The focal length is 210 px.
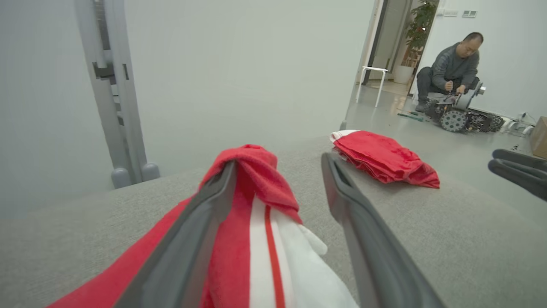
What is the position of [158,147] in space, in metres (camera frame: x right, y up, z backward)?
(-0.314, -0.002, -0.567)

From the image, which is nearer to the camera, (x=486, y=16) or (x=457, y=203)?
(x=457, y=203)

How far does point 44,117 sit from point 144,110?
187 mm

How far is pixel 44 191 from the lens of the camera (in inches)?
17.79

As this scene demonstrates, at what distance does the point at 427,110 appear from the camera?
2594 millimetres

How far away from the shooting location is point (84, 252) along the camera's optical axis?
0.19 metres

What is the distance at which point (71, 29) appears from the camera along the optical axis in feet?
1.26

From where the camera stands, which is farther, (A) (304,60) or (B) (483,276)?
(A) (304,60)

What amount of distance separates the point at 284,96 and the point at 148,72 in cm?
43.8

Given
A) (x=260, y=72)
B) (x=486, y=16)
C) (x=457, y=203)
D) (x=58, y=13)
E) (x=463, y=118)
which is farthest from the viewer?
(x=486, y=16)

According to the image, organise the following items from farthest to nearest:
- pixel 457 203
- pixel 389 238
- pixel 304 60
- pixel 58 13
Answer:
pixel 304 60, pixel 58 13, pixel 457 203, pixel 389 238

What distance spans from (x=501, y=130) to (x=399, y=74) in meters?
2.00

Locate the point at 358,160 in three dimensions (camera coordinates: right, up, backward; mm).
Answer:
(149, -23, -361)

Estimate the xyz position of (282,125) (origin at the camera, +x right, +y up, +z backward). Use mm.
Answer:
(36, 86, -819)

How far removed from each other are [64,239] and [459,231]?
0.47 metres

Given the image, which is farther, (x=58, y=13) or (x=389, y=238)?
(x=58, y=13)

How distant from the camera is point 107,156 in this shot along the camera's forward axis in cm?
50.9

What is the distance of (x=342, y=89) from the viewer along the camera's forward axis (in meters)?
0.96

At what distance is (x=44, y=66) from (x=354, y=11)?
0.96 meters

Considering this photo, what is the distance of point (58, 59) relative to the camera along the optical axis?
15.29 inches

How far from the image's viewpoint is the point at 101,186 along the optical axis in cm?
52.5

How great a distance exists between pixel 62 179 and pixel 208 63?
450mm

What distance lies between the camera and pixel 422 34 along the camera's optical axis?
12.008 ft
